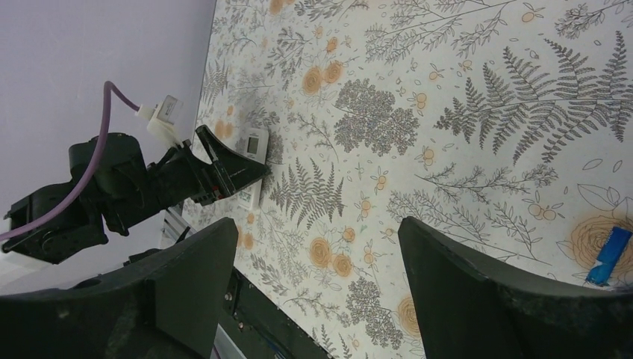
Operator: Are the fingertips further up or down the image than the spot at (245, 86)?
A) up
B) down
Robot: B) down
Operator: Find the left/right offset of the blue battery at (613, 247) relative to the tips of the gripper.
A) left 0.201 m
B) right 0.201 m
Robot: B) right 0.201 m
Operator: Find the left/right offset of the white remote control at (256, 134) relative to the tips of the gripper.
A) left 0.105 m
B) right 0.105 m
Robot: A) left 0.105 m
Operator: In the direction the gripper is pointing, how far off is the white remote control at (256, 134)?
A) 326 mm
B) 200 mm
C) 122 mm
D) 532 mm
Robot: A) 326 mm
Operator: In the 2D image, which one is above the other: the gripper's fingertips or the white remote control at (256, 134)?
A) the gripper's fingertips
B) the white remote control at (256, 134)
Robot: B) the white remote control at (256, 134)
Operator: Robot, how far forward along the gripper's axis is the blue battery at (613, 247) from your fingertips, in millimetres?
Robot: 24 mm
